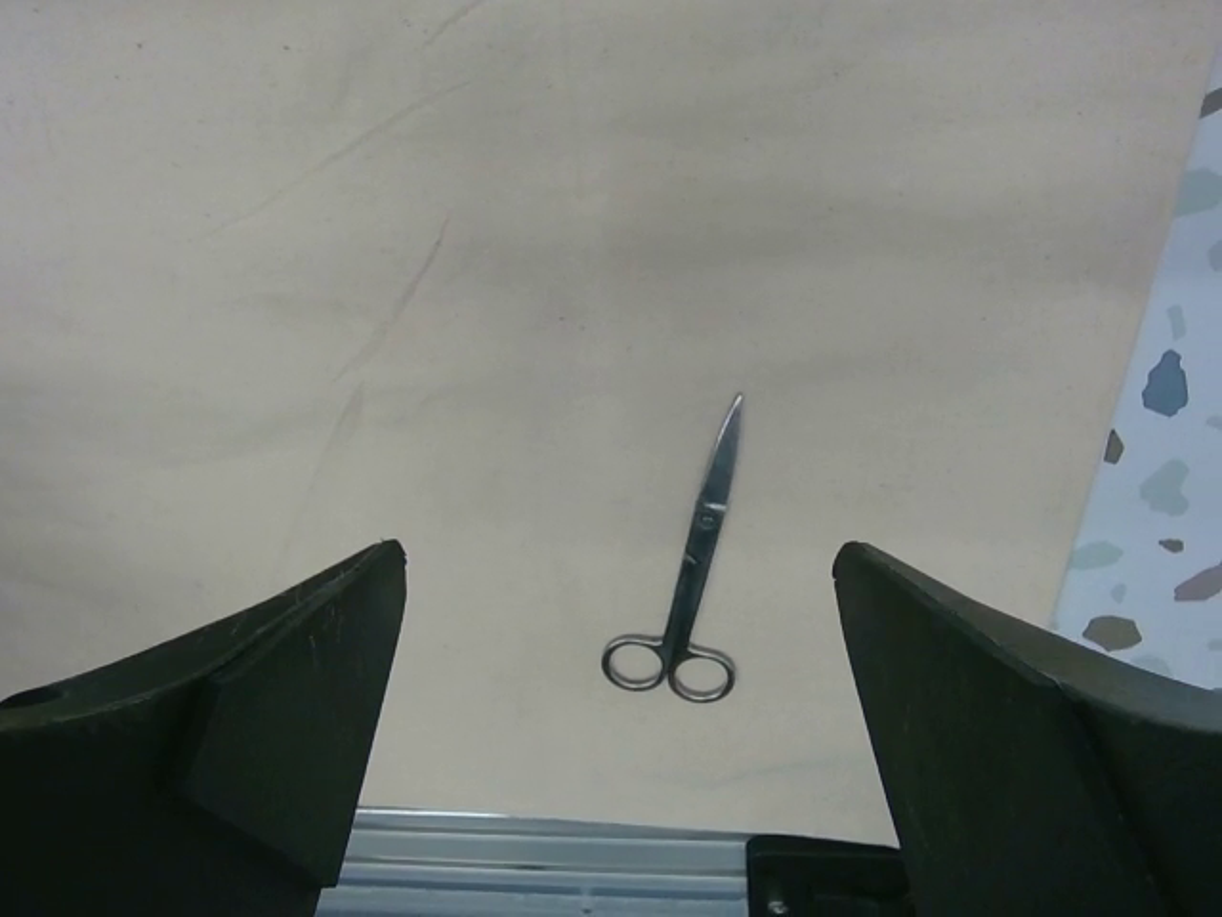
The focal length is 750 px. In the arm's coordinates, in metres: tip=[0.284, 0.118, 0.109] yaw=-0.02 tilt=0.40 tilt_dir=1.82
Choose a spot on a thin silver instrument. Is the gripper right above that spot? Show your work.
Thin silver instrument: at (673, 648)
Where the gripper would land: (656, 382)
Offset right in the picture ≈ 0.008 m
Offset up in the picture ≈ -0.112 m
Picture right, in the arm's axes = (cos(yaw), sin(yaw)) = (cos(-0.02), sin(-0.02)) = (1.000, -0.020)
Picture up, in the arm's axes = (-sin(yaw), cos(yaw)) = (0.020, 1.000)
Move = offset right × picture right + offset up × picture up = 0.008 × (1.000, -0.020) + (-0.112) × (0.020, 1.000) = (0.006, -0.112) m
New position = tip + move = (0.284, 0.118) + (0.006, -0.112) = (0.290, 0.006) m
Distance to move = √(0.006² + (-0.112)²) = 0.112 m
Lined up (within 0.02 m)? 0.112 ≥ 0.02, so no
